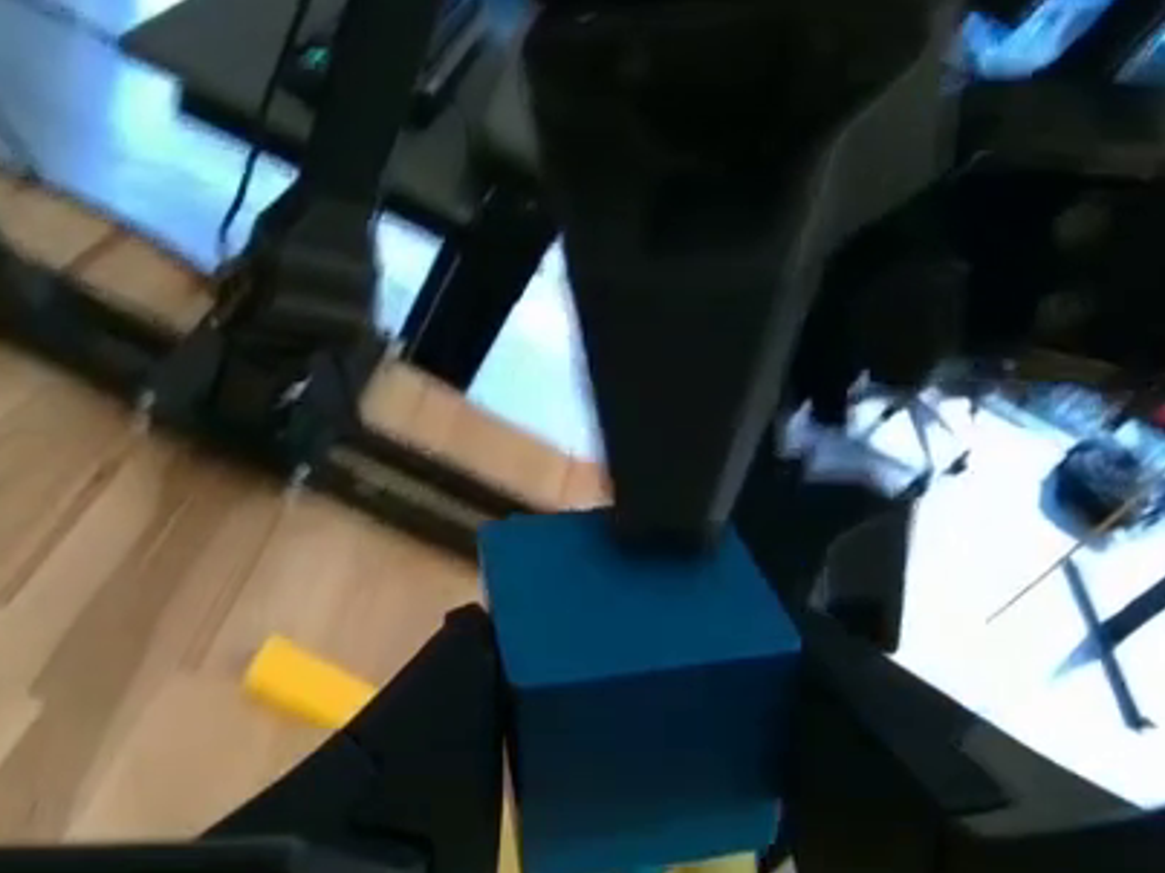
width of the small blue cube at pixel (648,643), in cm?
2.8 centimeters
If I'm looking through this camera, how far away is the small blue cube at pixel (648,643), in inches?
3.7 inches
